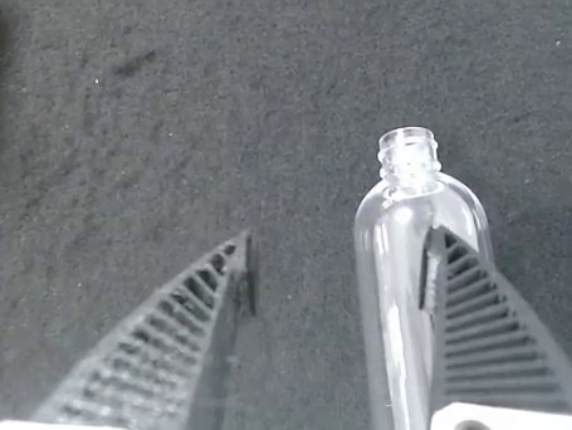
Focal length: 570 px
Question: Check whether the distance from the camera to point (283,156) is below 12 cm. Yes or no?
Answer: no

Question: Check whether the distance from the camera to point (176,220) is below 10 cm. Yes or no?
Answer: no

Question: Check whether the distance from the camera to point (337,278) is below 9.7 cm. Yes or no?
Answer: no

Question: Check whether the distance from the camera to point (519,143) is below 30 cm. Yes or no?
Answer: yes

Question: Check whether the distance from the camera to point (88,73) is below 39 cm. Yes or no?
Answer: yes

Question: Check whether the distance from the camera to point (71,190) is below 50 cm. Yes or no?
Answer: yes

